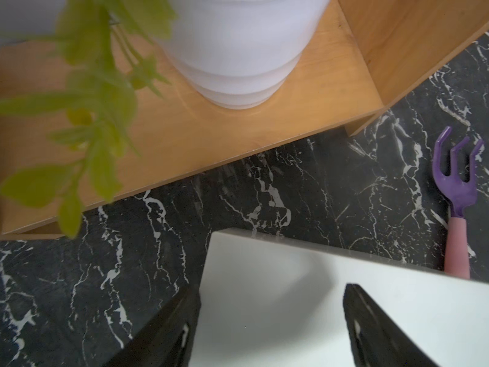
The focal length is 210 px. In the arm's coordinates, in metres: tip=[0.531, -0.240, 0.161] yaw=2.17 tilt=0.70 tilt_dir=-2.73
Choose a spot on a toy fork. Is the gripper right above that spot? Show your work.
Toy fork: at (460, 193)
Going straight down, the gripper lands at: (270, 288)
Error right in the picture ~ 0.288 m
Error up in the picture ~ 0.074 m
Picture right, in the arm's axes = (cos(yaw), sin(yaw)) = (cos(2.17), sin(2.17)) = (-0.564, 0.826)
Picture up, in the arm's axes = (-sin(yaw), cos(yaw)) = (-0.826, -0.564)
Move = error right * picture right + error up * picture up = 0.288 * (-0.564, 0.826) + 0.074 * (-0.826, -0.564) = (-0.224, 0.196) m
Goal = tip + move = (0.531, -0.240) + (-0.224, 0.196) = (0.307, -0.044) m
Distance to move = sqrt((-0.224)**2 + 0.196**2) = 0.298 m
Lined up (within 0.02 m)? 0.298 >= 0.02, so no
